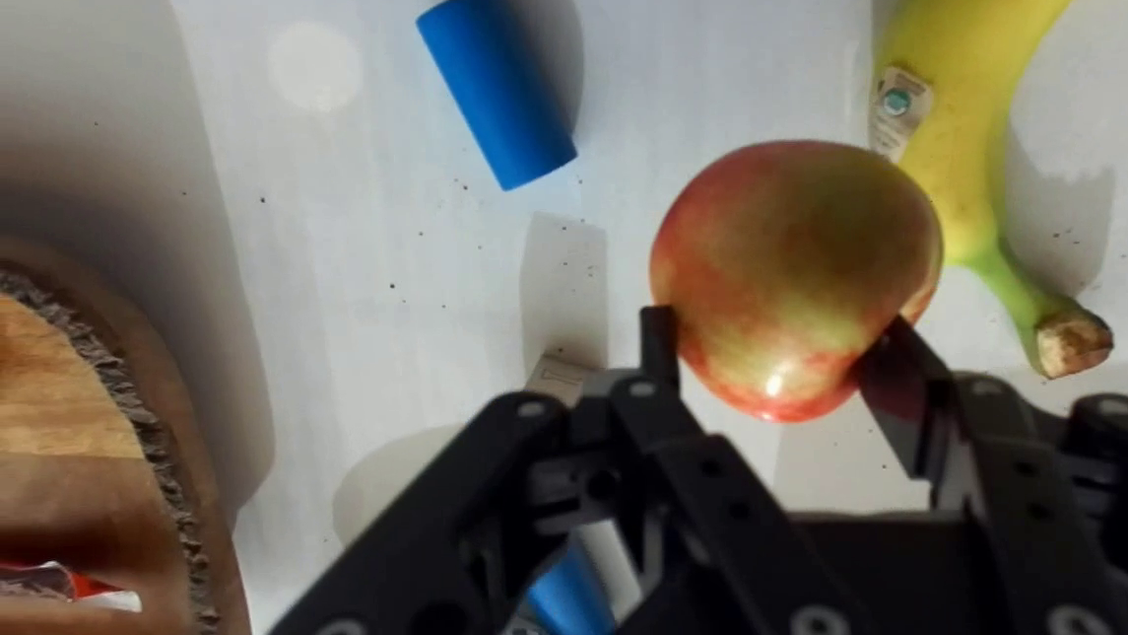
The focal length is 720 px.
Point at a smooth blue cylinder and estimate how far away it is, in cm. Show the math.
Position in the image: (470, 31)
Endpoints: (459, 106), (538, 66)
Size in the image = sqrt((538 - 459)^2 + (106 - 66)^2) = 89 px
Real size ≈ 2.9 cm
Distance from the camera = focal length * real size / size in the image = 720 * 2.9 / 89 = 23.5 cm
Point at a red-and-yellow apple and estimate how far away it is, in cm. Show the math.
Position in the image: (799, 238)
Endpoints: (696, 373), (883, 158)
Size in the image = sqrt((883 - 696)^2 + (373 - 158)^2) = 285 px
Real size ≈ 6.1 cm
Distance from the camera = focal length * real size / size in the image = 720 * 6.1 / 285 = 15.4 cm
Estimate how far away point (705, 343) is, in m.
0.154
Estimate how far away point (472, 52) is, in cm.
22.8
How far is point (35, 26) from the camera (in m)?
0.270
